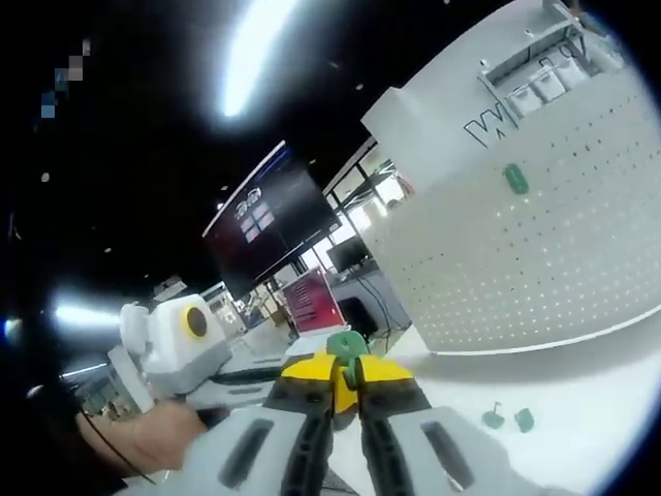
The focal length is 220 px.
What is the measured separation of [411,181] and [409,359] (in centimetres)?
265.5

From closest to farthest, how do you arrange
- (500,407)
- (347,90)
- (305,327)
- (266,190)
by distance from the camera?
1. (500,407)
2. (266,190)
3. (305,327)
4. (347,90)

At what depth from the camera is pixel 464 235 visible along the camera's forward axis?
31.7 centimetres

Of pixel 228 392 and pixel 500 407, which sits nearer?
pixel 228 392

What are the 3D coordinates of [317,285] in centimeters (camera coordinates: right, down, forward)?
(-9.6, 11.6, 78.9)

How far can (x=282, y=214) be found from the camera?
0.70 metres

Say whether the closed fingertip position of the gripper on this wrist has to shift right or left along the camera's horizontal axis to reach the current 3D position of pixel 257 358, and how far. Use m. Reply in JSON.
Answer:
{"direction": "left", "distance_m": 0.086}

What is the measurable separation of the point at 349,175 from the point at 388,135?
186.2cm

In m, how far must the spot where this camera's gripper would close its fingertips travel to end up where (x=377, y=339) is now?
2.56

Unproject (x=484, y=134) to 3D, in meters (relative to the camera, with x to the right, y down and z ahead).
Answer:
(1.667, -1.408, 1.905)

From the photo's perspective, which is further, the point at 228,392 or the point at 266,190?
the point at 266,190

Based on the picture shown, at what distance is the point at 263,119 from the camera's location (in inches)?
79.65

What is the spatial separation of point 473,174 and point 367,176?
13.525 feet

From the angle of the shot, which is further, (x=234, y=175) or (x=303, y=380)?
(x=234, y=175)

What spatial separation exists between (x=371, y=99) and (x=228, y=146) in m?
1.97

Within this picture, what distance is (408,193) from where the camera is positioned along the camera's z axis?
8.827 feet

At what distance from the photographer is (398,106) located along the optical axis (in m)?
2.38

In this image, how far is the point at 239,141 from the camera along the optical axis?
2113 millimetres

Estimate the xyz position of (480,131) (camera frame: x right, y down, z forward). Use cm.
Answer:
(162.5, -145.0, 192.1)

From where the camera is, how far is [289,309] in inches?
38.46

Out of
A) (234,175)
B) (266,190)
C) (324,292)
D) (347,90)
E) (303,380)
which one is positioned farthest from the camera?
(234,175)

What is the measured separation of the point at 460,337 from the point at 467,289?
0.438 feet

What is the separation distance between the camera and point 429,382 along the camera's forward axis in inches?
16.15

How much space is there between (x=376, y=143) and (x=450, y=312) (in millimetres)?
3794

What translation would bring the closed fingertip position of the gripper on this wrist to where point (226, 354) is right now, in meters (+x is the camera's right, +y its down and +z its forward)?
(-0.109, 0.029, 0.021)

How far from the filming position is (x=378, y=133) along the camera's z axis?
275.1 cm

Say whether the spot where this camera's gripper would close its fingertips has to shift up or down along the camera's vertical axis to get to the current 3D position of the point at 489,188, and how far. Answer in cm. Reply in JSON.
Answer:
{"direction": "up", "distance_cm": 14.9}
